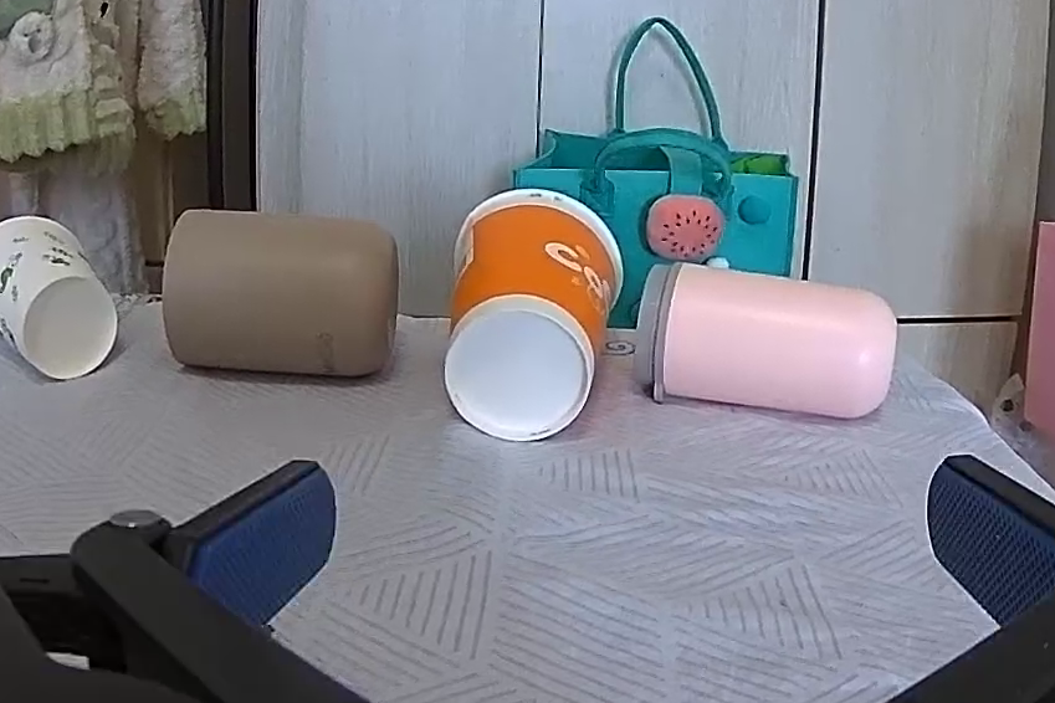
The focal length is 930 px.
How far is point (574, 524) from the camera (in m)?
0.303
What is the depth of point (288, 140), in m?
1.074
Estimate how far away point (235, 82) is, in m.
1.201
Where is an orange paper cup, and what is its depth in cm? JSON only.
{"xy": [531, 313], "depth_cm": 35.7}
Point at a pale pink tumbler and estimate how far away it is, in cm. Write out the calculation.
Position in the image: (773, 338)
Edges: (637, 327), (894, 355)
Apparent span = √((894 - 637)² + (355 - 327)²) = 259 px
Physical span ≈ 11.5 cm
Distance = focal length · physical span / apparent span = 930 · 11.5 / 259 = 41.3 cm
